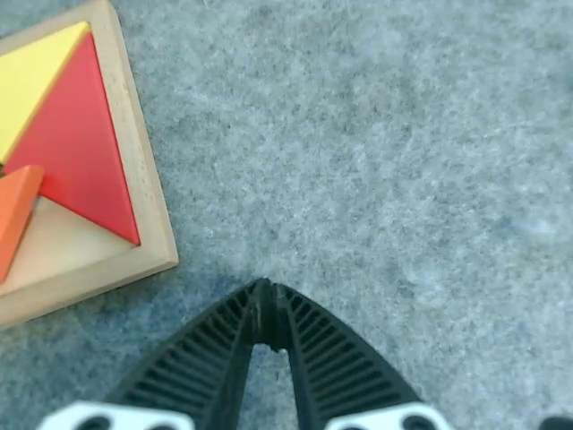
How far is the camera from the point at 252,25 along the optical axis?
168 millimetres

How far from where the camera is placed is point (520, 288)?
131mm

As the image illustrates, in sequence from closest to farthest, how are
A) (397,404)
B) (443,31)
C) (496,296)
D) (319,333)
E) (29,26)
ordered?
(397,404)
(319,333)
(496,296)
(443,31)
(29,26)

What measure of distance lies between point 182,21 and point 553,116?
0.150 metres

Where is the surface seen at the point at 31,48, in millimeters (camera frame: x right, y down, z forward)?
(-112, -70, 170)

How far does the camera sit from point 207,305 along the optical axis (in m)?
0.145

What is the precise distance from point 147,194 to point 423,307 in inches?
4.13

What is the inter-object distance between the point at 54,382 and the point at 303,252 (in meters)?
0.103

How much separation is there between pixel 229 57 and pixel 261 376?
0.405 feet

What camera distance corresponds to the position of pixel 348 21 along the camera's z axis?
0.529ft

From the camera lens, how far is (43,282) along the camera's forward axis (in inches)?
5.80

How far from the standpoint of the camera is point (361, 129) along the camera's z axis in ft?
0.496

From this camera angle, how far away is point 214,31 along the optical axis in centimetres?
16.9

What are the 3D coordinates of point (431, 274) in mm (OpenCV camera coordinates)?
(45, 20, 136)

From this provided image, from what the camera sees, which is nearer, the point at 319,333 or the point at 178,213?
the point at 319,333

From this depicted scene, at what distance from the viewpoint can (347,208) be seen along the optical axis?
0.145 meters

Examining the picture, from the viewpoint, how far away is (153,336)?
0.477ft

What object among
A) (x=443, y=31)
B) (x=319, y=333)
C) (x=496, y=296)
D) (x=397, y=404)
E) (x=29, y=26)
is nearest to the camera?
(x=397, y=404)

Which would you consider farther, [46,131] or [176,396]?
[46,131]

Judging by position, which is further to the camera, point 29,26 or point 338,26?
point 29,26

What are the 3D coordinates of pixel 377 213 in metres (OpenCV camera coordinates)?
(0.029, -0.001, 0.143)

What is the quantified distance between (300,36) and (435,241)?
96mm
